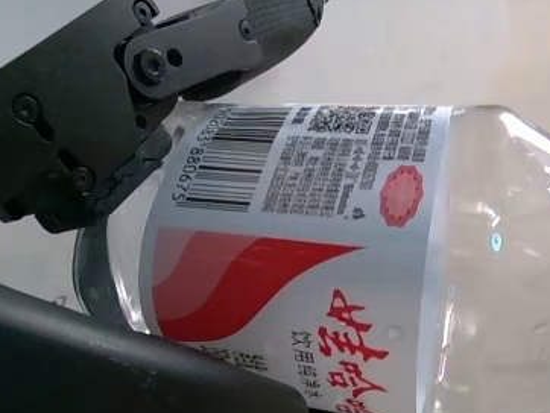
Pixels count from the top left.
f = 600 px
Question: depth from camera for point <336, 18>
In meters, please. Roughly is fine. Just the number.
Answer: 0.42

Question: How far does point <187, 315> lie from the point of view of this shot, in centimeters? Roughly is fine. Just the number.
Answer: 10

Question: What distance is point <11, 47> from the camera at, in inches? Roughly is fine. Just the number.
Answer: 8

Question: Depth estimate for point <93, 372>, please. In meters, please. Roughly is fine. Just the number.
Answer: 0.06

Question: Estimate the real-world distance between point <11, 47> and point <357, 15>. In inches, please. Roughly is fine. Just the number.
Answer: 12

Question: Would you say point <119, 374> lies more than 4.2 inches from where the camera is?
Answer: nope

